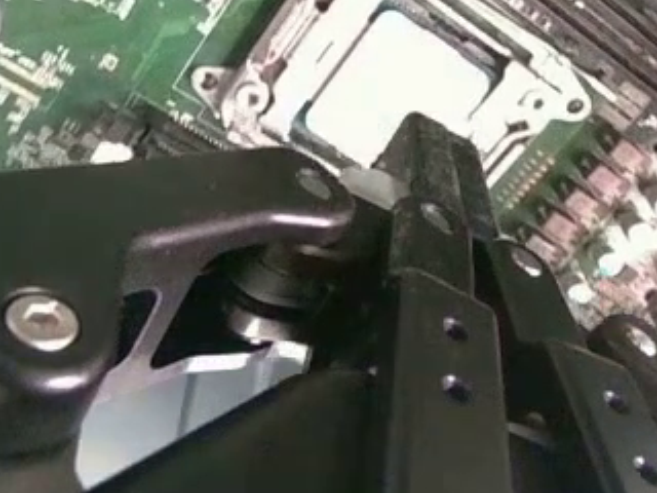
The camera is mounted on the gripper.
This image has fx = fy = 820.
How far from the camera would you say the cpu @ (399, 77) is?
(A) 9.1 in (B) 39.1 in (C) 18.8 in
Answer: A
Guess how far pixel (72, 364) is from the lens.
(A) 8.1 in (B) 4.7 in (C) 2.7 in (D) 1.6 in
Answer: C
distance from the cpu @ (399, 77) to pixel (56, 356)?
(A) 6.9 in (B) 11.1 in
Answer: A
From the camera, how far is pixel (647, 430)?
(A) 5.6 in (B) 3.5 in
Answer: B
Is the distance from the camera to pixel (40, 454) greater than the distance to pixel (247, 167)?
(A) No (B) Yes
Answer: A
What's the depth to pixel (497, 81)?
(A) 2.6 in (B) 1.4 in (C) 4.9 in (D) 9.2 in
Answer: D
Could you tell me how far apart pixel (497, 81) and pixel (247, 167) really are?
(A) 0.6 in (B) 2.7 in (C) 1.3 in (D) 5.7 in
Answer: D
Between pixel (72, 364) and pixel (40, 454), how far is it? Use inches.
Answer: 0.4 in
